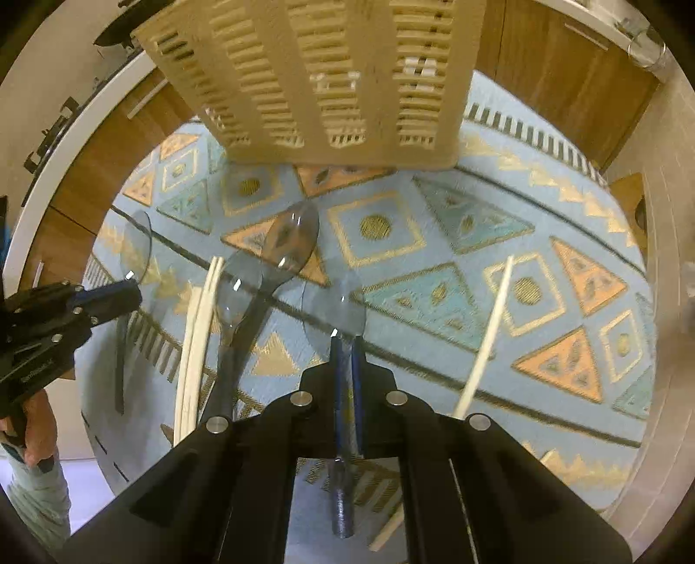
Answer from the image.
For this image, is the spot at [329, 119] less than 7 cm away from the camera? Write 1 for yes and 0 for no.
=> 0
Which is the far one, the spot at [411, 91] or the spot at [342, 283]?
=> spot at [342, 283]
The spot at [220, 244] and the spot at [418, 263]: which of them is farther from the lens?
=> spot at [220, 244]
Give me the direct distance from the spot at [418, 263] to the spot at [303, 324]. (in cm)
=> 7.4
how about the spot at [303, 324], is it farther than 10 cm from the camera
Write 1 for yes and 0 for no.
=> 1
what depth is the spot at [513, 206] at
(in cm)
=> 14.9
